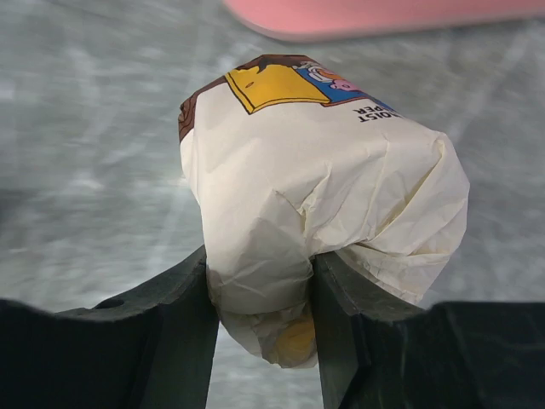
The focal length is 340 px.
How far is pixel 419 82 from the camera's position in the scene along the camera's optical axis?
1.014ft

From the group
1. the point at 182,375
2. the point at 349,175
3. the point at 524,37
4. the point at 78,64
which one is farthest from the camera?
the point at 78,64

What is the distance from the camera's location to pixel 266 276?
0.112 m

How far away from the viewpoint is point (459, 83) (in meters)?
0.307

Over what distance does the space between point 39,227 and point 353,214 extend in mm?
351

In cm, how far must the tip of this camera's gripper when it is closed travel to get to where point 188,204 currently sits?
19.6

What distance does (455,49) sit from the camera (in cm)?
30.7

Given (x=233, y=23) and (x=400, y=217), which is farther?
(x=233, y=23)

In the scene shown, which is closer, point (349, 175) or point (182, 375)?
point (182, 375)

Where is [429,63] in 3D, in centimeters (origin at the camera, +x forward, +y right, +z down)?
(30.8, 14.0, -12.9)

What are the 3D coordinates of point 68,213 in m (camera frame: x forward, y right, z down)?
(0.335, -0.212, 0.011)

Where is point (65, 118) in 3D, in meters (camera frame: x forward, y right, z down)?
(0.334, -0.215, -0.084)

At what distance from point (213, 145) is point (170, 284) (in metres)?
0.060

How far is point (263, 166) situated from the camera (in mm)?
109

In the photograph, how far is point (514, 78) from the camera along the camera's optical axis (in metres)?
0.303

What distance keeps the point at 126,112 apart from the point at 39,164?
105mm

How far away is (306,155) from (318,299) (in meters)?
0.046

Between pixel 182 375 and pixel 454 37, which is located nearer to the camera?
pixel 182 375

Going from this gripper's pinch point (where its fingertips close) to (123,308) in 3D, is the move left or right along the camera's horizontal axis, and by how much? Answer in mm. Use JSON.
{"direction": "left", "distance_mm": 27}

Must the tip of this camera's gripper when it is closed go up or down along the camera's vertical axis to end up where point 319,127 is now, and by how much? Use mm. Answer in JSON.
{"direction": "up", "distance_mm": 44}

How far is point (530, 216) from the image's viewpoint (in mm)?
304

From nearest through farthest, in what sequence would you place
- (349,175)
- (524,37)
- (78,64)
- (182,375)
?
(182,375), (349,175), (524,37), (78,64)

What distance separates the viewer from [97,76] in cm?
33.1

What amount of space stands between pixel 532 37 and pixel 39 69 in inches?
18.70

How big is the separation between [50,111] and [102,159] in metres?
0.074

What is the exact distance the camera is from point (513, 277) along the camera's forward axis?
1.002ft

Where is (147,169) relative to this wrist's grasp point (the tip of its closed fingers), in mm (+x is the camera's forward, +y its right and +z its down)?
(179, -124, -50)
